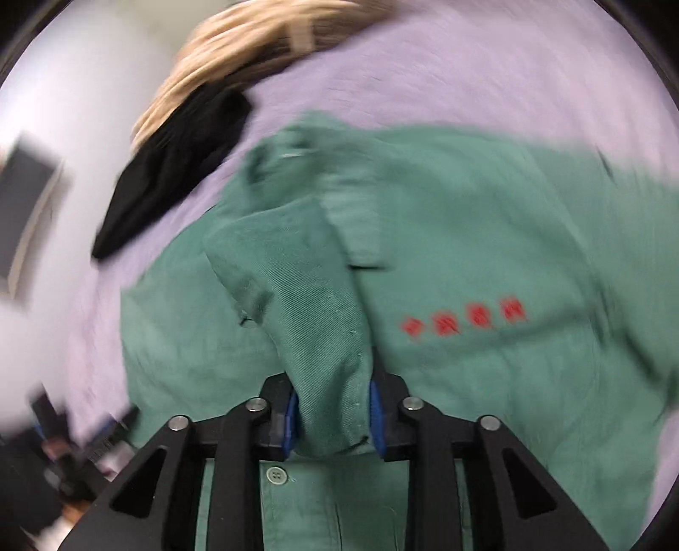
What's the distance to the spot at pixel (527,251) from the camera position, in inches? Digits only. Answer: 5.1
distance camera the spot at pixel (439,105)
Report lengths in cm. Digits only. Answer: 18.7
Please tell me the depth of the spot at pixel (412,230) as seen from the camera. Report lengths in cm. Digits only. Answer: 16.4
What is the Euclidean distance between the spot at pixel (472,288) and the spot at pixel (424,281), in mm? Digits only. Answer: 30
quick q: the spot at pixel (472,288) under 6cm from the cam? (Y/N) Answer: N
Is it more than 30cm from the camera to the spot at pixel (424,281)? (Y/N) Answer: N
